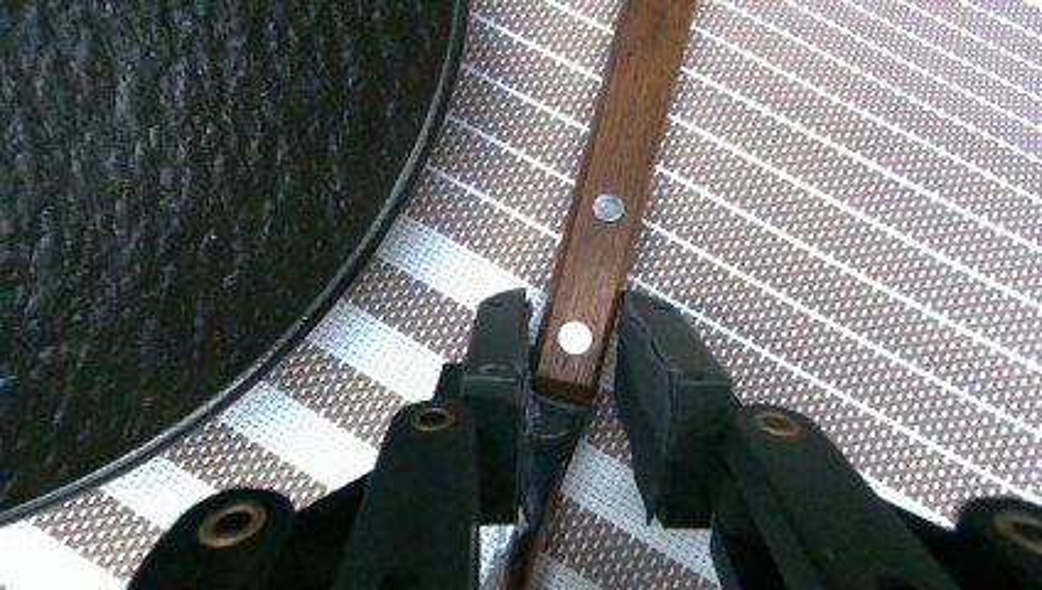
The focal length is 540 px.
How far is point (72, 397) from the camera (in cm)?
9.4
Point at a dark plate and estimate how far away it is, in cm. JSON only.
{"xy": [219, 126], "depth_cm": 11.0}
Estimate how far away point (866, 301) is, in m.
0.118
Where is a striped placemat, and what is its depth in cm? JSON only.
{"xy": [841, 251], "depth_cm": 12.0}
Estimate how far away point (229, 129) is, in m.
0.110
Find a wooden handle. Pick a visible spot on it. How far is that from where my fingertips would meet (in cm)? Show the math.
Where the fingertips would meet: at (562, 325), depth ≈ 11.2 cm
Wooden handle: at (595, 256), depth ≈ 9.3 cm
Forward = object depth - fingertip depth = 9.3 - 11.2 = -1.9 cm
Right of the fingertips ≈ 0.4 cm
Down from the fingertips ≈ -1.3 cm
Total distance = sqrt(forward^2 + right^2 + down^2) = sqrt((-1.9)^2 + 0.4^2 + (-1.3)^2) = 2.3 cm
